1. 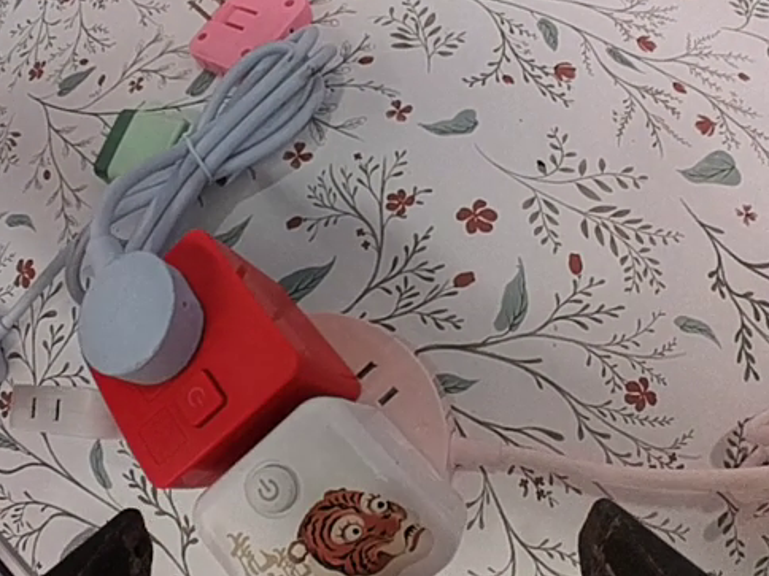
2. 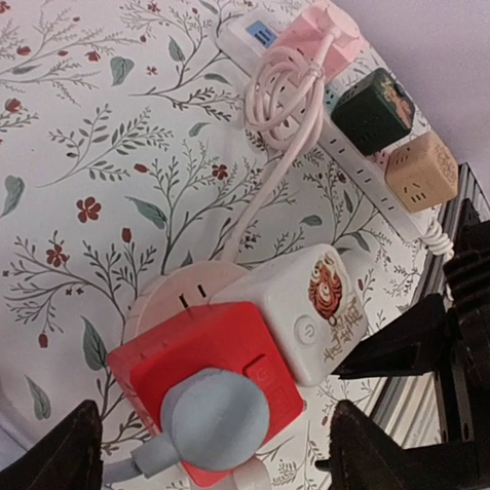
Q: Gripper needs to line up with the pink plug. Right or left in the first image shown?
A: Left.
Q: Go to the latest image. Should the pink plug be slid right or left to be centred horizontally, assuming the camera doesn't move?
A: Left.
